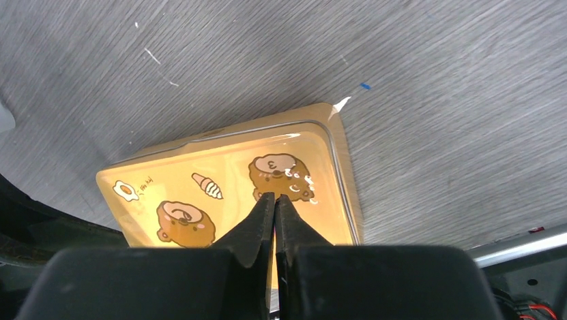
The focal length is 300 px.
Q1. please estimate depth for the spot at pixel (x=414, y=77)
[A] 349 millimetres
[B] 196 millimetres
A1. B

Q2. How far from the camera would you say the spot at pixel (x=538, y=250) is?
[A] 99 millimetres
[B] 217 millimetres
[C] 46 millimetres
A2. B

Q3. farther from camera: the spot at pixel (x=415, y=150) or the spot at pixel (x=387, y=14)?
[A] the spot at pixel (x=415, y=150)
[B] the spot at pixel (x=387, y=14)
A3. A

Q4. What's the distance from my viewpoint to the spot at pixel (x=311, y=171)?
[A] 631 millimetres
[B] 87 millimetres
[C] 169 millimetres
[D] 326 millimetres
A4. C

Q5. Need depth of the spot at pixel (x=375, y=26) from the camera.
[A] 190 millimetres
[B] 126 millimetres
A5. A

Q6. Compute the depth of the spot at pixel (x=141, y=167) in camera coordinates.
[A] 207 millimetres
[B] 717 millimetres
[C] 111 millimetres
[D] 385 millimetres
A6. A

